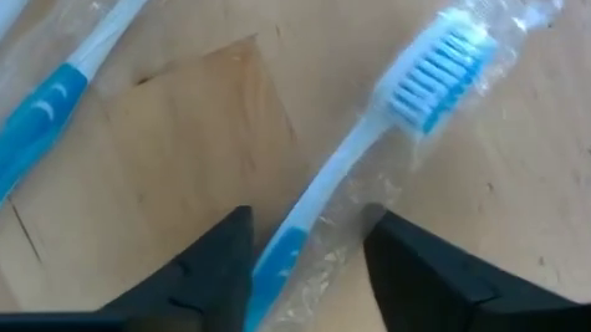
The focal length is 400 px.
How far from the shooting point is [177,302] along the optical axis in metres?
0.058

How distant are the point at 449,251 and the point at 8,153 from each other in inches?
3.82

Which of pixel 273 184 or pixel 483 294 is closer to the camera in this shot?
pixel 483 294

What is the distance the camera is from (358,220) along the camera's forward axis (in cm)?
9.3

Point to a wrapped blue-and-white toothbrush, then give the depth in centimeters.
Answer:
(380, 151), 9.0 centimeters

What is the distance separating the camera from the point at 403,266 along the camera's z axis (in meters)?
0.083

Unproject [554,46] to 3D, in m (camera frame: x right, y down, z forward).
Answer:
(0.056, -0.026, 0.088)

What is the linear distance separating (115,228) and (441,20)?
0.086 metres

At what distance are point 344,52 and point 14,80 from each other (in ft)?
0.242

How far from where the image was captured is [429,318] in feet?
0.242

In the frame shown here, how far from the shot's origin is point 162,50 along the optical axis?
0.085 m

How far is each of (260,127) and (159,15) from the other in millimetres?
32

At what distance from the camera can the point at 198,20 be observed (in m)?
0.084

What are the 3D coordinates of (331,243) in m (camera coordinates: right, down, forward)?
(0.008, 0.018, 0.094)

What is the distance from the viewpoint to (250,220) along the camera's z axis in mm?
95

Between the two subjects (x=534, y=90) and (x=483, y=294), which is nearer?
(x=483, y=294)

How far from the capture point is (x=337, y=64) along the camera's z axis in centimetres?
8.6

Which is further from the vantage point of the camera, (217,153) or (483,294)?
(217,153)
